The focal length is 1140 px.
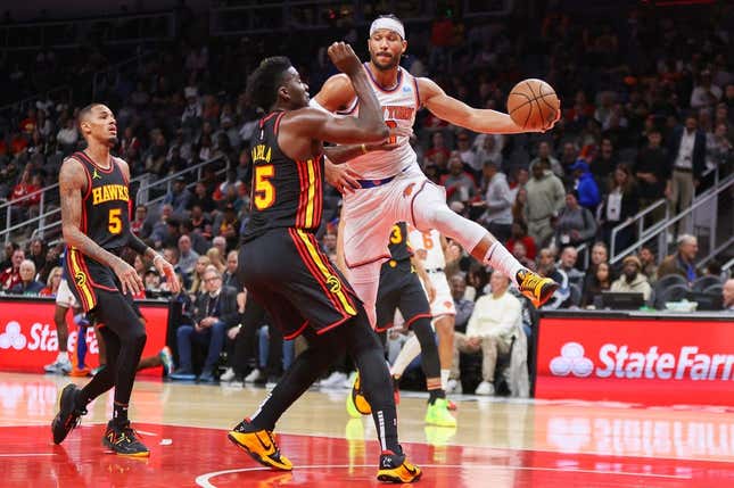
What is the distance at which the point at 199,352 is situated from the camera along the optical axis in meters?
15.4

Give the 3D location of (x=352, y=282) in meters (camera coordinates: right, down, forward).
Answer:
(-0.10, 0.27, 7.90)

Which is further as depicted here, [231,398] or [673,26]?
[673,26]

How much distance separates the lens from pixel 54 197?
22984mm

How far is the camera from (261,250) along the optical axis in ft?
19.6

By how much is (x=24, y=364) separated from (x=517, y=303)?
23.6ft

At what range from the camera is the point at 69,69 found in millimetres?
27172

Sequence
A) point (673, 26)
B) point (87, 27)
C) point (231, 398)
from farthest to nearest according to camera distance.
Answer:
point (87, 27) > point (673, 26) > point (231, 398)

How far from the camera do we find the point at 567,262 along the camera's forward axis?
566 inches

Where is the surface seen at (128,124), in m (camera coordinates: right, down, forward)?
(-5.12, -2.56, 24.34)

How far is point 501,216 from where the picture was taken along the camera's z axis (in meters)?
16.3

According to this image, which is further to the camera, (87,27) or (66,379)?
(87,27)

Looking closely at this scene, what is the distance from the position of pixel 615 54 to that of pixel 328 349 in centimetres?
1411

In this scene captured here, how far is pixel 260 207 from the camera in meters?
6.06

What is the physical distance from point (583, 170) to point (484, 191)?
152 centimetres

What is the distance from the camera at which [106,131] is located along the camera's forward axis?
734 cm

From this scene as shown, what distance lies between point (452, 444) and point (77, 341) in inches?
338

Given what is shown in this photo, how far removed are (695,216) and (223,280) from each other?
22.0ft

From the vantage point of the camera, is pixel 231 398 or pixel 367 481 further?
pixel 231 398

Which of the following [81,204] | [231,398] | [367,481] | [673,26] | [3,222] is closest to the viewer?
[367,481]

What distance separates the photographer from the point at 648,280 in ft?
45.7

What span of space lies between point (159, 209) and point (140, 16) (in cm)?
838

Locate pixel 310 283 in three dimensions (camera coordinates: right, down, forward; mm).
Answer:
(-296, 207, 5906)
